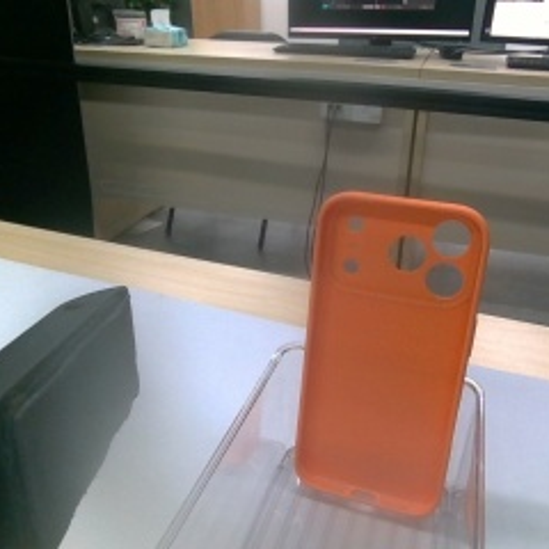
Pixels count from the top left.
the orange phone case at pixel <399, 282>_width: 7.4 cm
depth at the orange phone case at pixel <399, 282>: 22.6 cm
